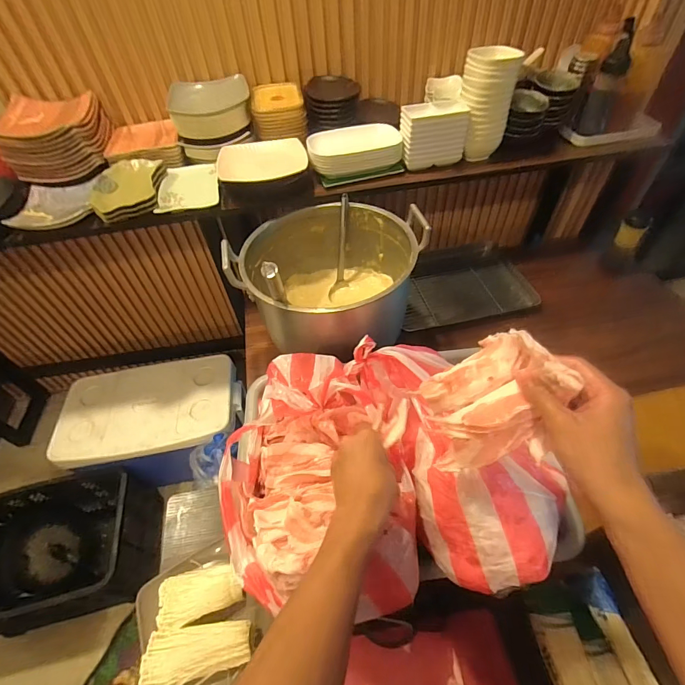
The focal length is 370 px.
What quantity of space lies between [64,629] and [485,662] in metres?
1.328

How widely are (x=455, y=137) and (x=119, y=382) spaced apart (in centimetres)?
142.6

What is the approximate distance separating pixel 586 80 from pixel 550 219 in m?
0.566

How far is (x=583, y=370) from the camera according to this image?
0.350m

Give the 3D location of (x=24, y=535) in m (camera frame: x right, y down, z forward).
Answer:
(-1.036, 0.629, 1.207)

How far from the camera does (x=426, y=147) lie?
0.883 meters

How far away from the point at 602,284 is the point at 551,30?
0.721 metres

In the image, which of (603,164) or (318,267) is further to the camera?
(603,164)

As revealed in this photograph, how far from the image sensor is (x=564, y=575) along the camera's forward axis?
0.557 meters

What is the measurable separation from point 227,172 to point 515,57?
0.657 m

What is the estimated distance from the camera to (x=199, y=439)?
124.0 centimetres

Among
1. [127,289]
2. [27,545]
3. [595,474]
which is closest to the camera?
[595,474]

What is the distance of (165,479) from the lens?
138.3 cm

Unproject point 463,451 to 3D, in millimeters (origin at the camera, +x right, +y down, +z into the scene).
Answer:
(130, 117, 398)

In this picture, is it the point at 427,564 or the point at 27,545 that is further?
the point at 27,545

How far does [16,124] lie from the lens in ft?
3.083

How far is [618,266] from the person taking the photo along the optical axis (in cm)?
104.0

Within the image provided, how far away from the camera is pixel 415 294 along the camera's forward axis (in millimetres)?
1087

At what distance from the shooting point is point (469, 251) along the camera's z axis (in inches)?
46.34

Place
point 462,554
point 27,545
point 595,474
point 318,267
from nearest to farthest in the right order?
point 595,474 < point 462,554 < point 318,267 < point 27,545

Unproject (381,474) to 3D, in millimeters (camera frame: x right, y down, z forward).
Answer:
(43, 144, 406)

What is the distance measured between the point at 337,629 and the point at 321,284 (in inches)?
32.12

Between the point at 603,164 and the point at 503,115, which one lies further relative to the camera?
the point at 603,164
